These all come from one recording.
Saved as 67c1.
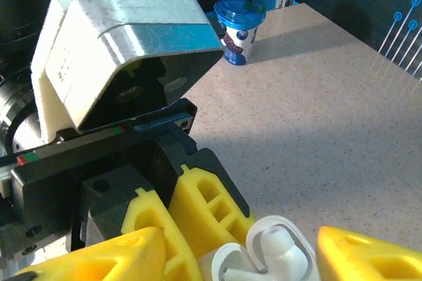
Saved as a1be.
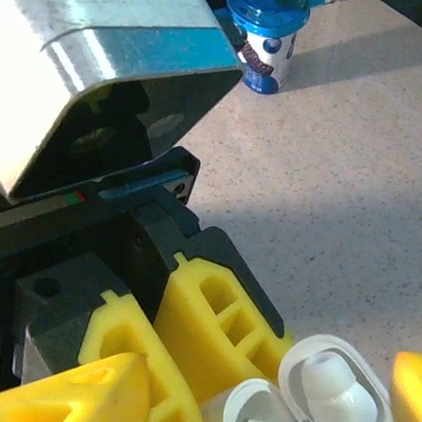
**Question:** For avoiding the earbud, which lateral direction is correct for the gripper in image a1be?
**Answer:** left

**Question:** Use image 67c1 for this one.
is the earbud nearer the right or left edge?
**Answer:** right

